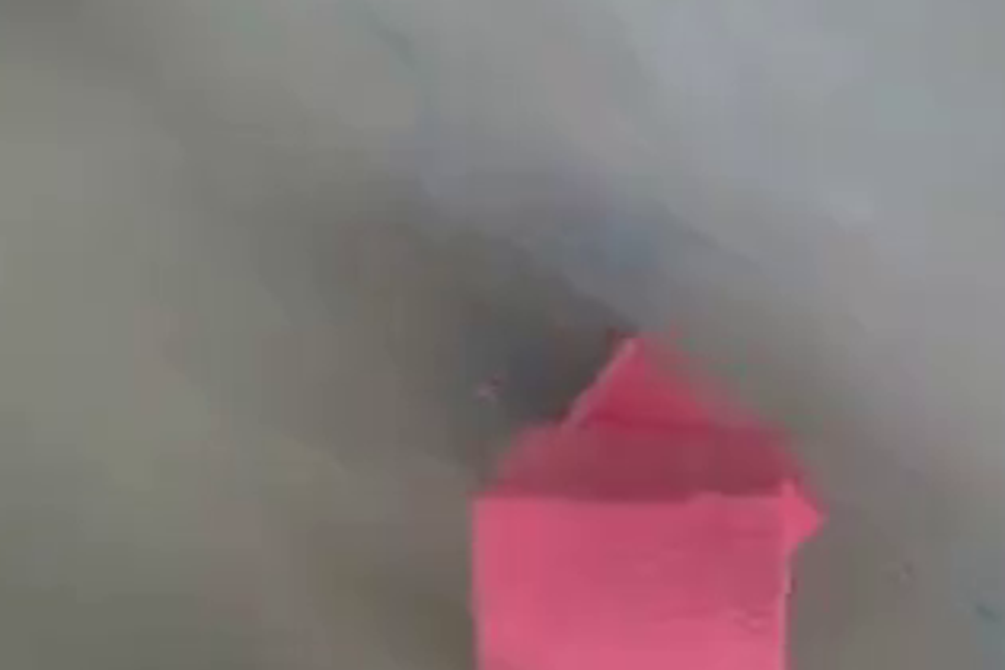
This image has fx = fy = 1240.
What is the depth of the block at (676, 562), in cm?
24.1
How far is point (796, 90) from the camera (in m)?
0.343
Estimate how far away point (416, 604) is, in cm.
37.1
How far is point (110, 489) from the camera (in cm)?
36.9
